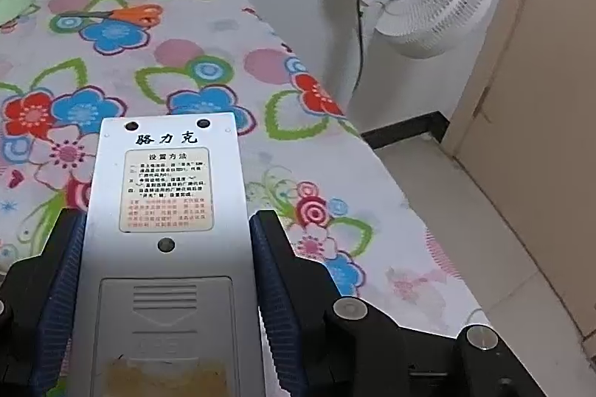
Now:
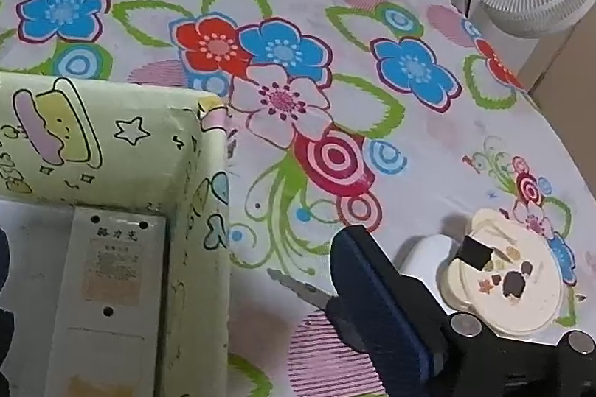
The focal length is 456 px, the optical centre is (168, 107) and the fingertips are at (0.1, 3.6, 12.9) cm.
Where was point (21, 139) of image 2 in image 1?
out of view
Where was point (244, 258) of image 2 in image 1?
[6, 268]
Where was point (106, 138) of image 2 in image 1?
out of view
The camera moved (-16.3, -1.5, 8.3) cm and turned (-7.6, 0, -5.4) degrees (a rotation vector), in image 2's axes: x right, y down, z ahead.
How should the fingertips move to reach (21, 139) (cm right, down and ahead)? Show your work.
Match in image 1: out of view, so can't triangulate
Depth by eye ≈ 18.4 cm
Right of the camera ≈ -6.2 cm
Down from the camera ≈ 1.3 cm
Offset = (right, down, depth) − fingertips = (-6.2, 1.3, 18.4) − (0.1, 3.6, 12.9) = (-6.3, -2.3, 5.5) cm
Is that point where the fingertips would close? no
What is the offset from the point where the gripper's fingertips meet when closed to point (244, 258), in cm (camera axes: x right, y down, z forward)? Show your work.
Match in image 1: (6, 268)
Lens distortion: too large to triangulate
Depth by eye ≈ 22.5 cm
Right of the camera ≈ 4.0 cm
Down from the camera ≈ 7.9 cm
Offset = (right, down, depth) − fingertips = (4.0, 7.9, 22.5) − (0.1, 3.6, 12.9) = (3.9, 4.3, 9.6) cm
Is that point where the fingertips would close? no
